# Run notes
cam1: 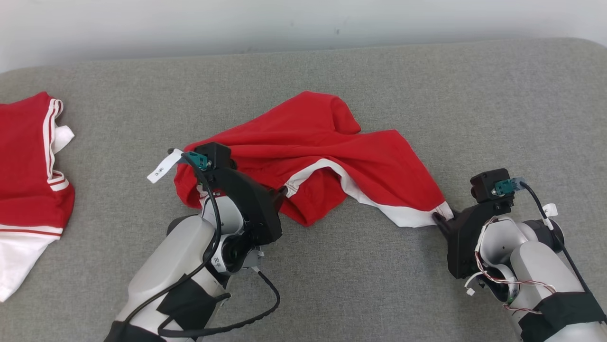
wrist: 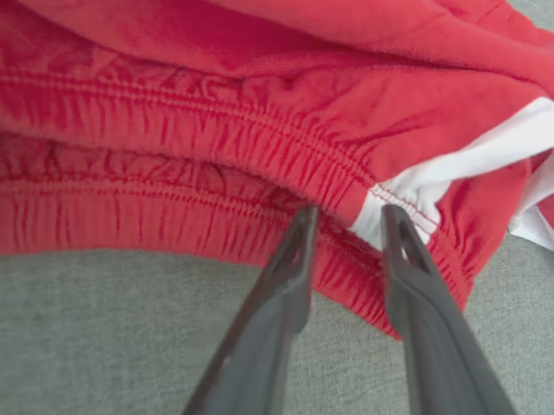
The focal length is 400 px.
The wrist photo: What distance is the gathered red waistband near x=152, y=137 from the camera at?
10.5 centimetres.

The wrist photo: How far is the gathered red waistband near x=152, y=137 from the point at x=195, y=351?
6.1 centimetres.

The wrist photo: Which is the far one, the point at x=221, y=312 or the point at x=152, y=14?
The point at x=221, y=312.

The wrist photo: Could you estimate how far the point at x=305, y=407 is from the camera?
13.2 centimetres.

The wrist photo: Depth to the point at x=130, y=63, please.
10.3 centimetres.

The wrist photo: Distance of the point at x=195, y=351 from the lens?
12.0 centimetres.

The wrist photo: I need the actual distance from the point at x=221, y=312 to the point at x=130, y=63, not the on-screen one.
7.3 centimetres.

